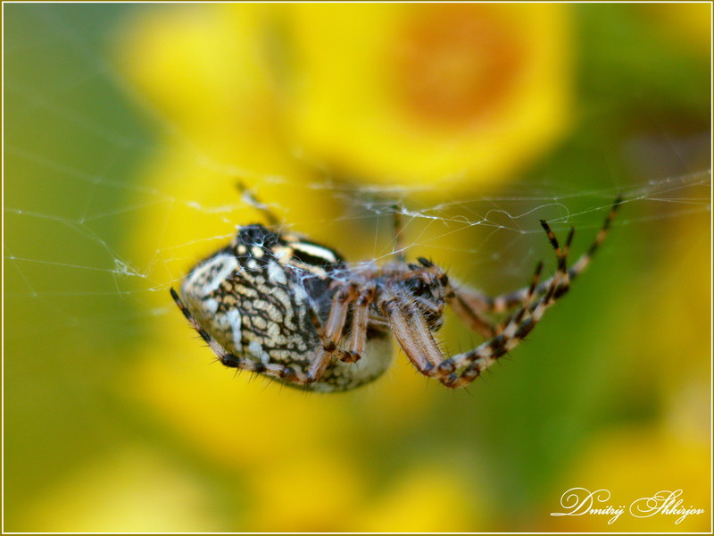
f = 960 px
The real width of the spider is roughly 0.7 cm.
